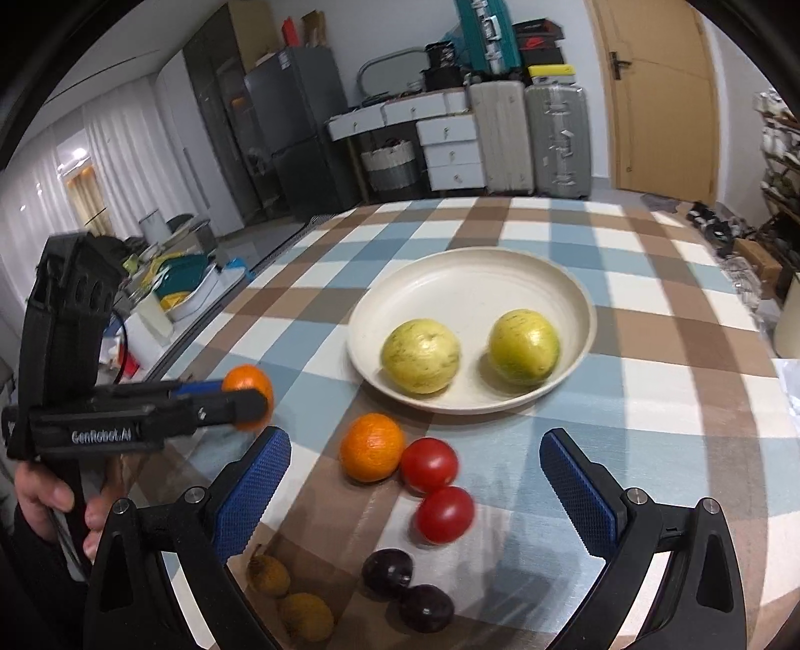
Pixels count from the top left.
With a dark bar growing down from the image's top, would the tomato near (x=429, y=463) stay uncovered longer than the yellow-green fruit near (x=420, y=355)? yes
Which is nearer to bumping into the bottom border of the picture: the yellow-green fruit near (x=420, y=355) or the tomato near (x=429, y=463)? the tomato
